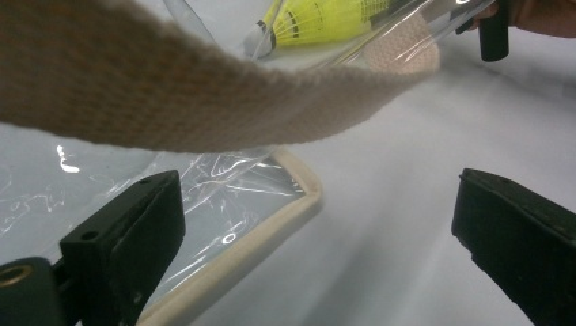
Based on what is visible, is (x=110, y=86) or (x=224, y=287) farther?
(x=224, y=287)

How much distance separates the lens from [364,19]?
283 mm

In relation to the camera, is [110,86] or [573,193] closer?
[110,86]

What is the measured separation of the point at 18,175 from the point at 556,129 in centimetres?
38.4

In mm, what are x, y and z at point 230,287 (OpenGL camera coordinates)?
(-25, -55, -129)

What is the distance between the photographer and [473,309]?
0.139 metres

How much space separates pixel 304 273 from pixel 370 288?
0.031 m

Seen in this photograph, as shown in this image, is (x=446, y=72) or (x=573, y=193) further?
(x=446, y=72)

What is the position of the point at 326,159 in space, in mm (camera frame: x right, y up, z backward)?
(26, 2, -190)

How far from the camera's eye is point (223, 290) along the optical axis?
0.416 feet

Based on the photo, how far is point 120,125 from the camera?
0.037 meters

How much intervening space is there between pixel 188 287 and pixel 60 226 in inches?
2.80

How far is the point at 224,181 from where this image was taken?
16.3 cm

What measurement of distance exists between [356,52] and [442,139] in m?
0.131

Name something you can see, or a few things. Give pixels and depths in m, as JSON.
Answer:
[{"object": "shuttlecocks", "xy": [319, 16], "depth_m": 0.262}]

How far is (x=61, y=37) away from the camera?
1.02 inches

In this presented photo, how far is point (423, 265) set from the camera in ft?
0.491

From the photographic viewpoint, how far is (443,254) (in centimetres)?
15.6
